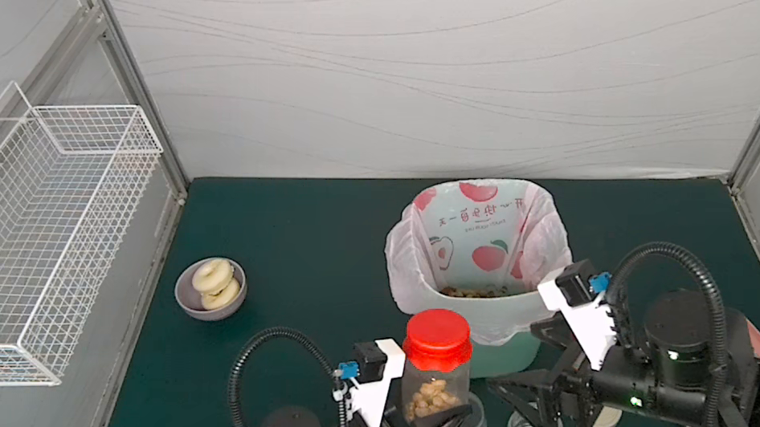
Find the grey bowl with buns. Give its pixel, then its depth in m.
(211, 289), 0.985 m
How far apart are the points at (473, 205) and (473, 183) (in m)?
0.036
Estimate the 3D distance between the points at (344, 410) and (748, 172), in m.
1.047
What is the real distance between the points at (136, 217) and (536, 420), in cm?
55.3
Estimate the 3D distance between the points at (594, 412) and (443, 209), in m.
0.405
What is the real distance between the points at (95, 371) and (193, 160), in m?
0.460
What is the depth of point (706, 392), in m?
0.455
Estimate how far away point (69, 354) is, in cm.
61.7
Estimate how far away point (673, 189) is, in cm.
124.5
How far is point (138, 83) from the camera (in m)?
1.051
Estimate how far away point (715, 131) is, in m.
1.186
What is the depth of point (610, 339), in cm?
54.4
